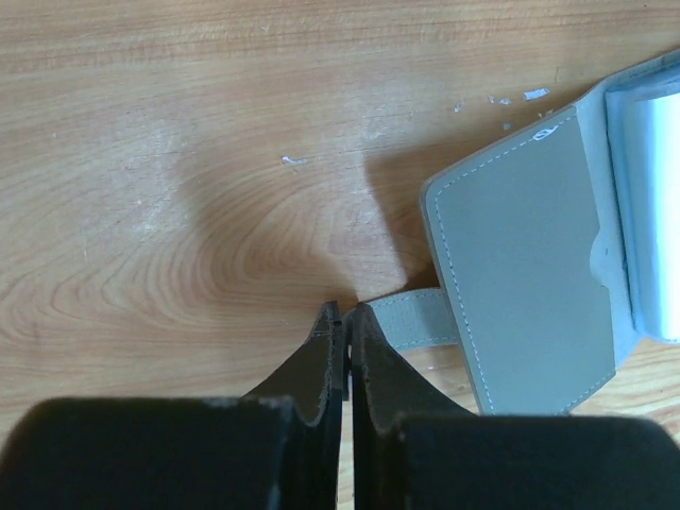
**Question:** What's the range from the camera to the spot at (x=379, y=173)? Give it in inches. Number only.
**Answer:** 5.6

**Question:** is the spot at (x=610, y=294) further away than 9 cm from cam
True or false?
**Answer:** true

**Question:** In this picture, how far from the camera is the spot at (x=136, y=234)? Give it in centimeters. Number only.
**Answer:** 13.3

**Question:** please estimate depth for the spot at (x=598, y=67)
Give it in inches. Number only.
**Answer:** 5.7

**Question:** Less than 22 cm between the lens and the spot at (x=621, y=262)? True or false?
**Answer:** true

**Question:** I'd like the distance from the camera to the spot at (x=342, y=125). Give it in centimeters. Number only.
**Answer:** 13.5

